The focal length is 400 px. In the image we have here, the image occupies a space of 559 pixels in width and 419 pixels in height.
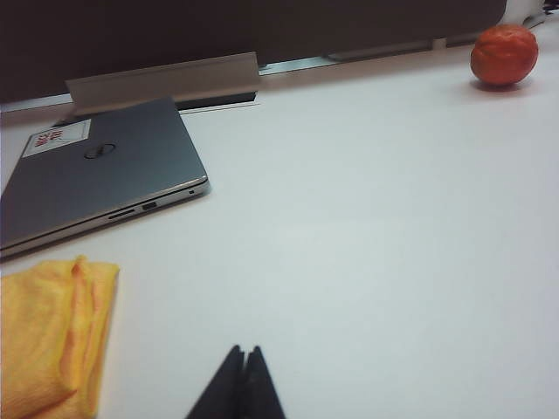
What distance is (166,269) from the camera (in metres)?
0.337

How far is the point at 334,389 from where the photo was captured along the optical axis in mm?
226

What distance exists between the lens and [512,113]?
465 millimetres

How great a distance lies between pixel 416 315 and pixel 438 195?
0.140 m

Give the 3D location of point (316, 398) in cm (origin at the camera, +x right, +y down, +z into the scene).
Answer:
(1.8, 10.7, 22.4)

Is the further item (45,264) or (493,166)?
(493,166)

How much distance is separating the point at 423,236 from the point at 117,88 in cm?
65.5

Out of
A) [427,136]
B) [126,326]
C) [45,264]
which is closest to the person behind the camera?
[126,326]

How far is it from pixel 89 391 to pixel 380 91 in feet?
1.709

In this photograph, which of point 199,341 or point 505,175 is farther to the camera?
point 505,175

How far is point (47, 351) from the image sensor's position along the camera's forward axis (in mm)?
254

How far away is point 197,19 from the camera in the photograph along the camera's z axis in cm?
68.1

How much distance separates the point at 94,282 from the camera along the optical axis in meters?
0.317

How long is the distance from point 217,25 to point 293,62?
0.166m

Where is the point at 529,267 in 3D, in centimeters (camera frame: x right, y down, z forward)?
(16.9, 4.1, 27.4)

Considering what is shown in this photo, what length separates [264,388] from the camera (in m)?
0.083

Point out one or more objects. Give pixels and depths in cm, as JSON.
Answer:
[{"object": "rag", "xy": [49, 336], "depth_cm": 26.6}, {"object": "laptop", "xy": [97, 175], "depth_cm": 46.3}]

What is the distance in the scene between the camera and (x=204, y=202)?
1.362 ft
